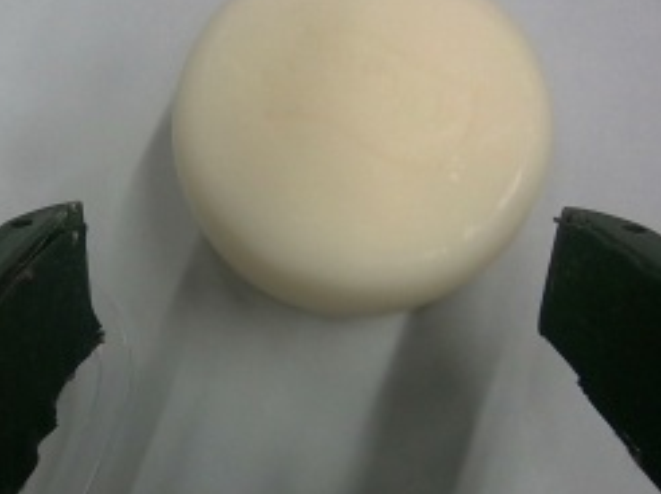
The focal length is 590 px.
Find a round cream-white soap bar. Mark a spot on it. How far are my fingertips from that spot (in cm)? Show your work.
Where the fingertips would meet: at (313, 259), depth ≈ 11.4 cm
Round cream-white soap bar: at (364, 124), depth ≈ 9.4 cm
Forward = object depth - fingertip depth = 9.4 - 11.4 = -2.0 cm
Right of the fingertips ≈ 0.7 cm
Down from the fingertips ≈ -2.3 cm
Total distance = √(forward² + right² + down²) = √((-2.0)² + 0.7² + (-2.3)²) = 3.1 cm
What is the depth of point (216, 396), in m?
0.122
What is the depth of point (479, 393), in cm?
12.0
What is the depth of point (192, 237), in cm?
13.0
